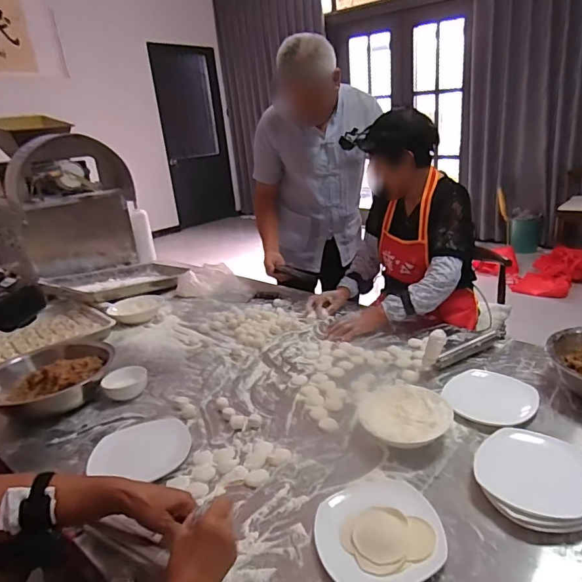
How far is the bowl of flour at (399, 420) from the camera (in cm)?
88.3
